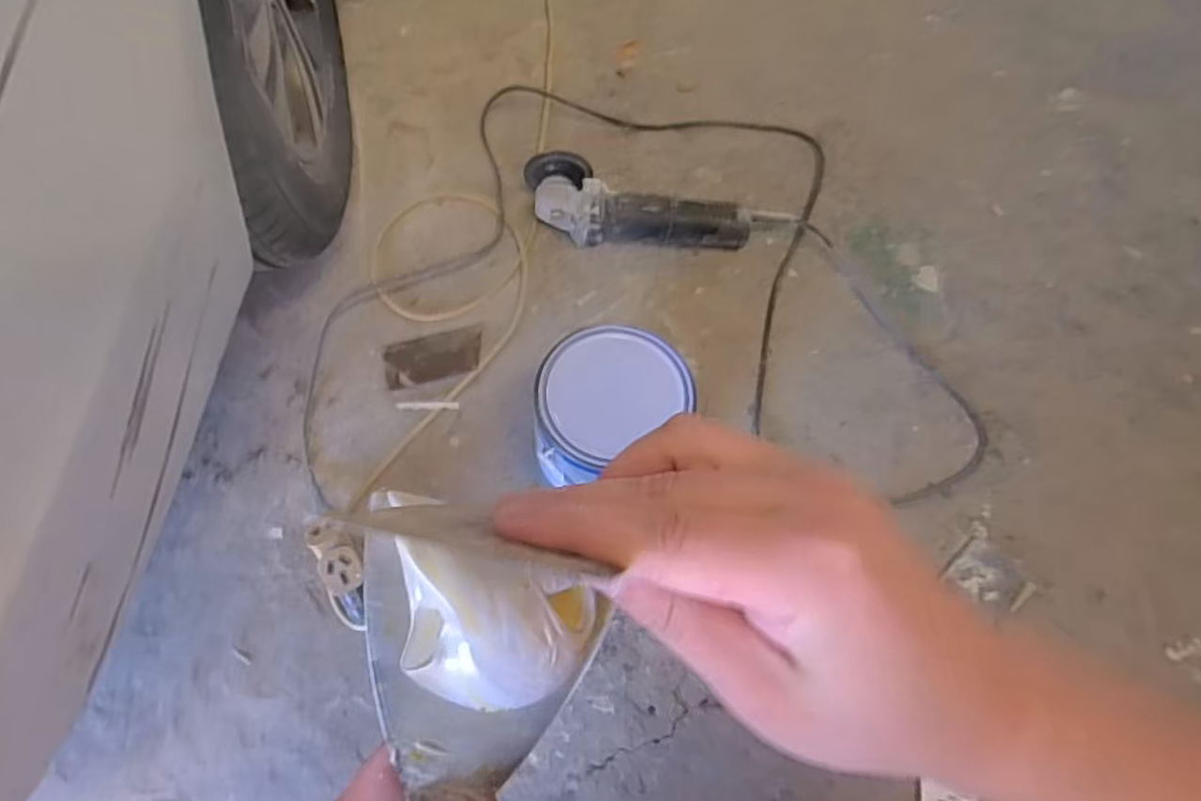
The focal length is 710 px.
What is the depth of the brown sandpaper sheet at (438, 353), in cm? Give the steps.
Endpoints: (384, 369), (482, 347)
Actual span ≈ 12.7 cm
Span in the image = √((482 − 384)² + (369 − 347)²) = 100 px
Distance = focal length × actual span / span in the image = 710 × 12.7 / 100 = 90.2 cm
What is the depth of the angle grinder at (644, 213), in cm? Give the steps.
Endpoints: (543, 152), (795, 224)
Actual span ≈ 34.4 cm
Span in the image = √((795 − 543)² + (224 − 152)²) = 262 px
Distance = focal length × actual span / span in the image = 710 × 34.4 / 262 = 93.2 cm
